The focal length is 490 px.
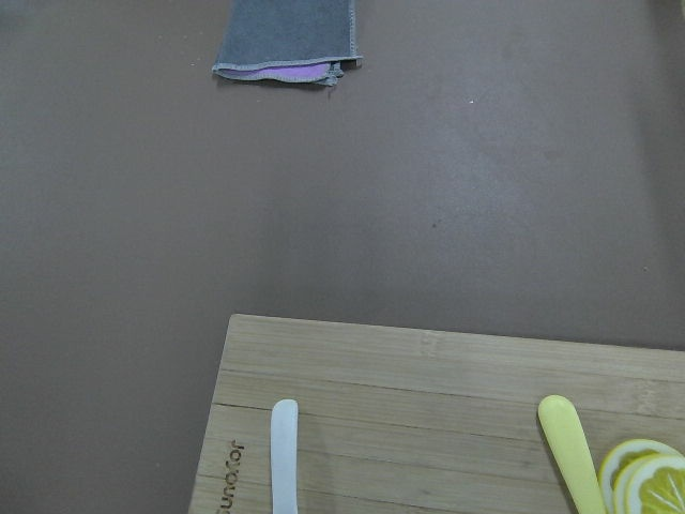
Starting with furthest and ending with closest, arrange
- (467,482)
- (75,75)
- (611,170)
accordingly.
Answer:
(75,75) > (611,170) > (467,482)

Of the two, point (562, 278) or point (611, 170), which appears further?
point (611, 170)

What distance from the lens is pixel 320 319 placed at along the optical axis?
36.5 cm

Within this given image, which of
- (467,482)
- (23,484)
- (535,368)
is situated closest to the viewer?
(467,482)

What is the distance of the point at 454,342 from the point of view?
1.084ft

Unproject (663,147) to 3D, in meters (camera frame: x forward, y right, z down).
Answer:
(0.388, 0.251, -0.085)

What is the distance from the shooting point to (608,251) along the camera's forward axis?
0.360 meters

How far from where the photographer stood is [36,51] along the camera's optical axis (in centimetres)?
51.3

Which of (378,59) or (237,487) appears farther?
(378,59)

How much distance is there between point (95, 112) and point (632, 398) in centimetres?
49.8

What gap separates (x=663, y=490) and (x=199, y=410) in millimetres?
288

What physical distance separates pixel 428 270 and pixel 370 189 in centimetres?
8.4

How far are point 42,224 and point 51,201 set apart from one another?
22 millimetres

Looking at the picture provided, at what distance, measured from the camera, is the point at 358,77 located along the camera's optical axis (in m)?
0.450

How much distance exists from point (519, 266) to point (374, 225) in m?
0.113

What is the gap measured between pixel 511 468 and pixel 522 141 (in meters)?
0.250

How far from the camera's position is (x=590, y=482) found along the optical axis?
0.281 m

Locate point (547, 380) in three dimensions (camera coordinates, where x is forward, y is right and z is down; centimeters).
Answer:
(31.4, 12.9, 7.9)

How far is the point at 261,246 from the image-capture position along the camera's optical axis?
15.52 inches

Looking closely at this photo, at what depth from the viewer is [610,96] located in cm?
41.2

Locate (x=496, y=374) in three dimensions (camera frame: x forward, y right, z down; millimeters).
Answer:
(319, 98, 77)

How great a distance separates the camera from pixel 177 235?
0.407 metres

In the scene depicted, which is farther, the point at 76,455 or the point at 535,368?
the point at 76,455
